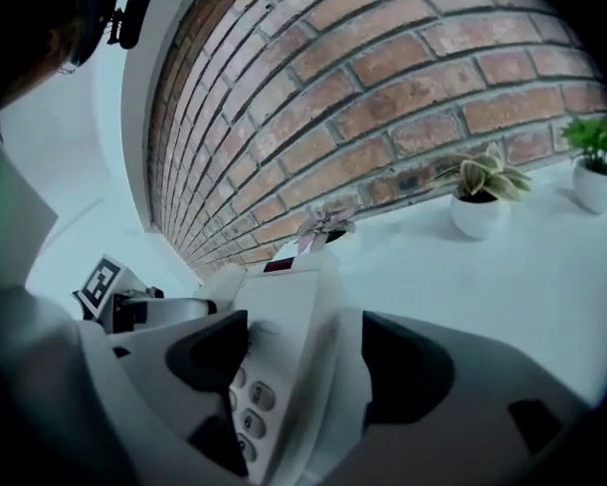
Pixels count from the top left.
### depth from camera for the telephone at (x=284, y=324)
8.9 cm

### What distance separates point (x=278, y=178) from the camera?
29.3 cm

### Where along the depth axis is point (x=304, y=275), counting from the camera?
10.6 cm

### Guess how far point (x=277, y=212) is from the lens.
35.4 cm

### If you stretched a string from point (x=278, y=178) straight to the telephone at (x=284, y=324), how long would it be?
27.8 cm

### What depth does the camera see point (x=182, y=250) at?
113.3 cm

